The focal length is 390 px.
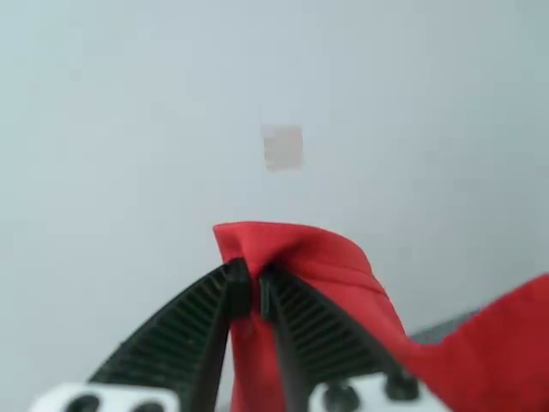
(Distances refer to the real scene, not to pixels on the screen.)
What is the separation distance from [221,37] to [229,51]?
0.063 ft

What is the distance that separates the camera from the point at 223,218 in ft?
1.883

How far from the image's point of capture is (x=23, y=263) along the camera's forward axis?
508 millimetres

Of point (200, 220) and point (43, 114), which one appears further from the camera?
point (200, 220)

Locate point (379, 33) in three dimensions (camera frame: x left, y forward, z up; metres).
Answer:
(-0.159, 0.577, 0.257)

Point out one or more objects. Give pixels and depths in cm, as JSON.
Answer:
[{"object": "small pale square", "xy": [281, 146], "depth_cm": 58.3}]

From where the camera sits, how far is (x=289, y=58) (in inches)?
21.64

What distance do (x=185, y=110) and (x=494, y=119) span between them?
0.522 meters

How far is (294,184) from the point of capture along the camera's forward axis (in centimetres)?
59.6

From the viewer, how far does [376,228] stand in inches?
25.48

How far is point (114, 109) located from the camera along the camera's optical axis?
1.642ft

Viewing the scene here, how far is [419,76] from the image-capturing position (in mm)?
612

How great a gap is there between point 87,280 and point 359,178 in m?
0.430

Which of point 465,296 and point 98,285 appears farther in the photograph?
point 465,296

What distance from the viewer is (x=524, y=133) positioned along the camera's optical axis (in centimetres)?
69.8

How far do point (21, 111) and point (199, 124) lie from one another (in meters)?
0.213

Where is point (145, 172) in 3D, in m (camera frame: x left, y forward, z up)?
(0.173, 0.528, 0.047)

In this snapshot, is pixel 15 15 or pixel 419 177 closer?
pixel 15 15
